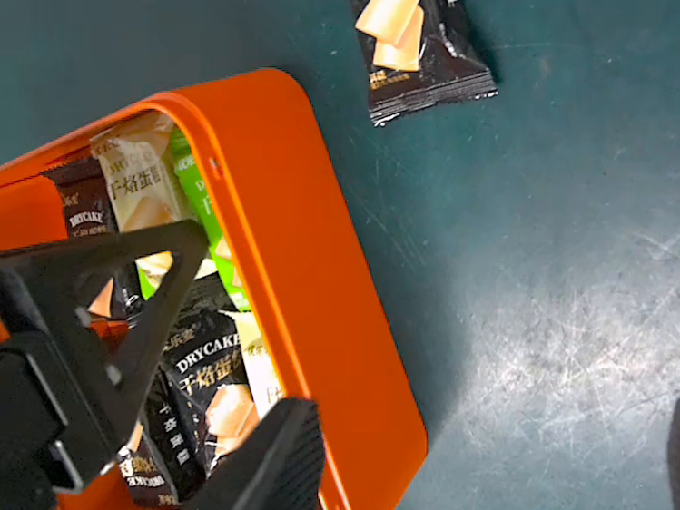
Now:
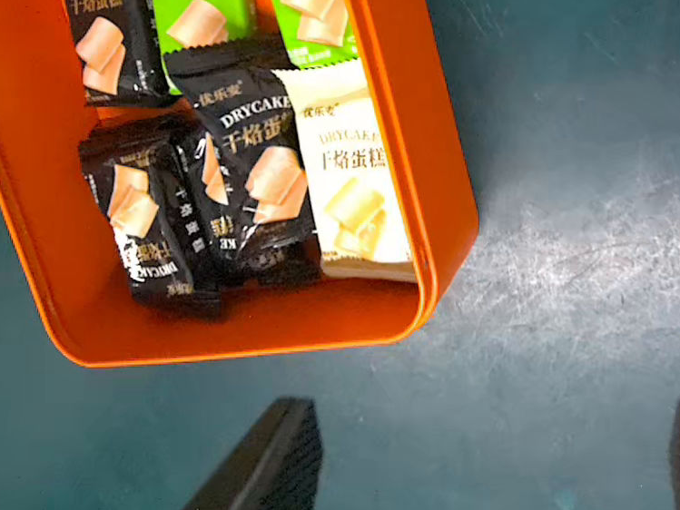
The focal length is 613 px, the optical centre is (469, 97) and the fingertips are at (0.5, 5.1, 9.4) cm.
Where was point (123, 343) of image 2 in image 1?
out of view
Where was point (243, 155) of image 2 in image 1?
[199, 396]
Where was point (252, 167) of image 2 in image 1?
[208, 407]
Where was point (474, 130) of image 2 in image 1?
[414, 350]
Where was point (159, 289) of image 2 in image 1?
[152, 497]
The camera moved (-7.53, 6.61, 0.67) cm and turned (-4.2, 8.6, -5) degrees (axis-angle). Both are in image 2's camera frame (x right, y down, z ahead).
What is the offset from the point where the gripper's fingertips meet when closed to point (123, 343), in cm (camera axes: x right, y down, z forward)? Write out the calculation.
Same point in image 1: out of view, so can't triangulate
Estimated depth ≈ 27.5 cm
Right of the camera ≈ -15.6 cm
Down from the camera ≈ 10.3 cm
Offset = (right, down, depth) - fingertips = (-15.6, 10.3, 27.5) - (0.5, 5.1, 9.4) = (-16.1, 5.2, 18.1) cm
Is that point where the fingertips would close? no
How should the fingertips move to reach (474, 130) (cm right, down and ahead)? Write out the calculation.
Same point in image 1: (414, 350)
Lens distortion: small
Corrected for the turn = (414, 350) rotated by (4.2, -8.6, 5) degrees = (302, 295)
Shift in x = 302 - 474 = -172 px
Pixels from centre = 302 - 469 = -167 px
Depth = (focal length · move right - pixels from centre · move ahead) / shift = (613 · (-7.53) - (-167) · 0.67) / (-172) = (-4615.89 - (-111.89)) / (-172) = -4504 / (-172) = 26.2 cm
Right of the camera = (x - centre x) · depth / focal length = (474 - 469) · 26.2 / 613 = 0.2 cm
Down from the camera = (y - centre y) · depth / focal length = (130 - 97) · 26.2 / 613 = 1.4 cm
Offset = (right, down, depth) - fingertips = (0.2, 1.4, 26.2) - (0.5, 5.1, 9.4) = (-0.3, -3.7, 16.8) cm
Is that point where the fingertips would close? no
